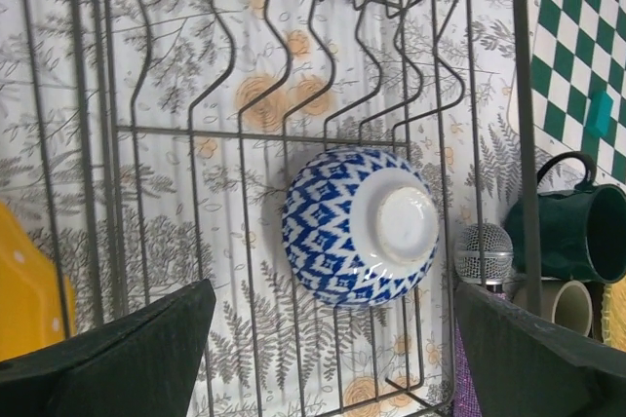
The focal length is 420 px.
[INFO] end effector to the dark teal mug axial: 15.9 centimetres
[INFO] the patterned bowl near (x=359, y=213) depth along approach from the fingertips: 8.8 centimetres
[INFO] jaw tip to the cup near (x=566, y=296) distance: 35.6 centimetres
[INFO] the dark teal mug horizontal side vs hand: right
